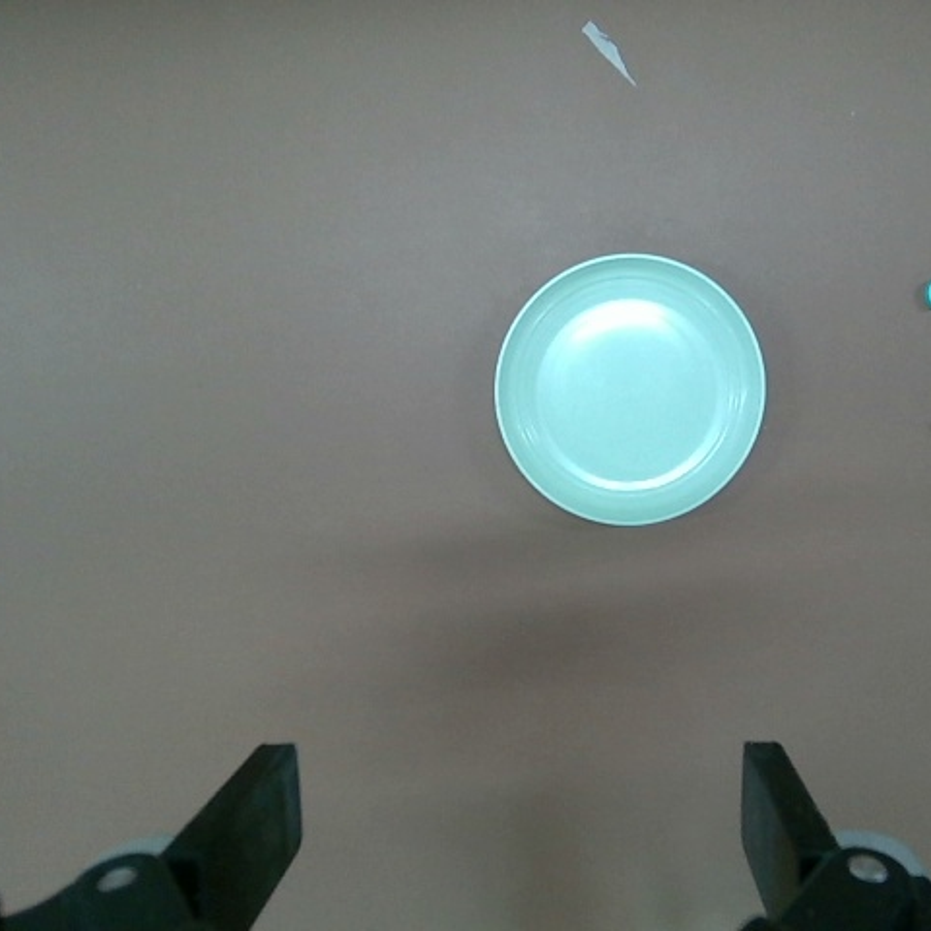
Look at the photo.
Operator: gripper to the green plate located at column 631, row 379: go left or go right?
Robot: right
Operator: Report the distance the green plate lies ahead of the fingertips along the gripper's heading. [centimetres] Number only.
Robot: 41.4
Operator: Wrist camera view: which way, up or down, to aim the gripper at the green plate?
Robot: up
